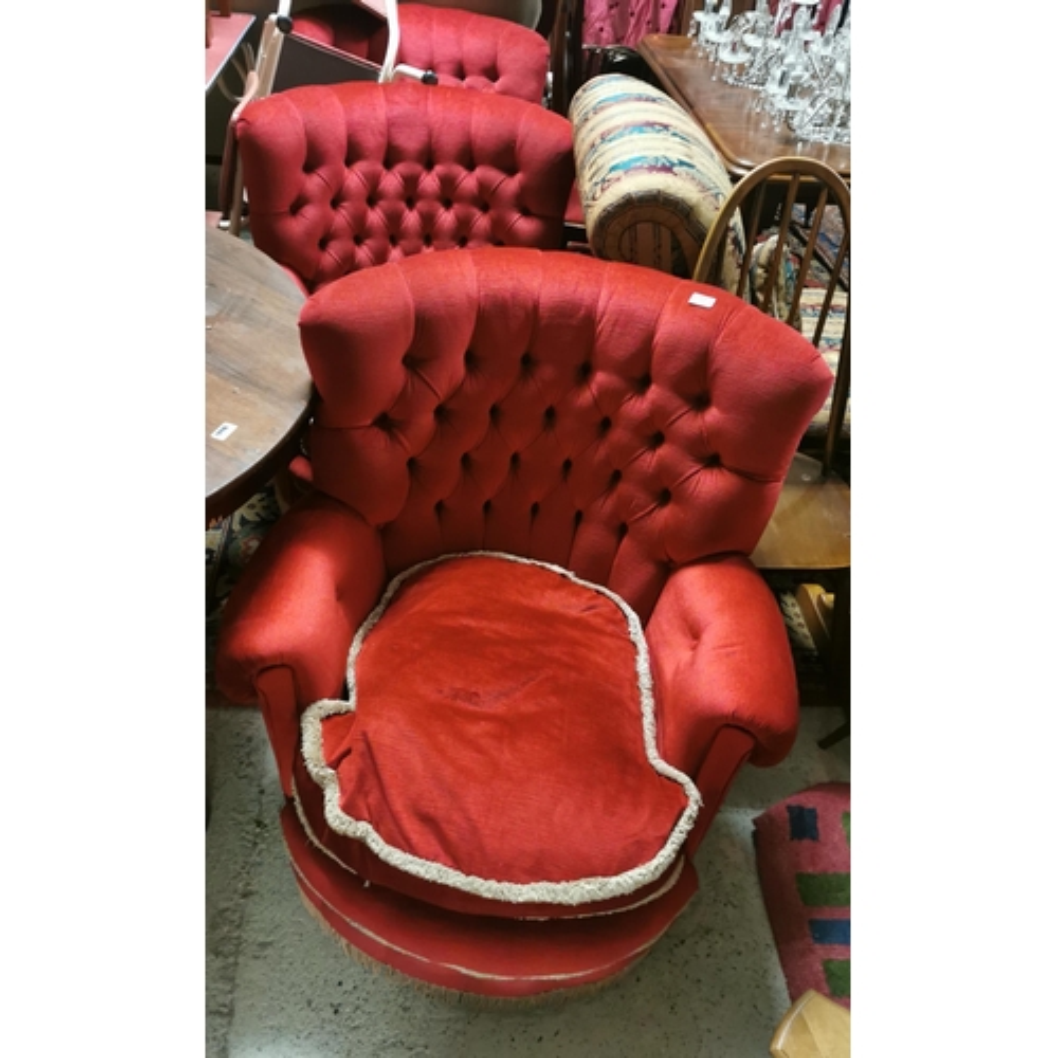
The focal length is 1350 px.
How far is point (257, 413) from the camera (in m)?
1.679
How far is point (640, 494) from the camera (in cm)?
183.6
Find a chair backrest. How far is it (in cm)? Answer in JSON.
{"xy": [555, 413], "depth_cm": 182.9}
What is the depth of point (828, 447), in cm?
209.5
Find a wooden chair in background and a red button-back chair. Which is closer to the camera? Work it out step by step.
Wooden chair in background: pixel (826, 445), depth ≈ 211.9 cm
Red button-back chair: pixel (521, 604), depth ≈ 184.4 cm
Depths: 184.4 < 211.9
Closer to the camera: red button-back chair
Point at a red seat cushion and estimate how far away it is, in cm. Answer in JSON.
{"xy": [496, 748], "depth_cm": 163.6}
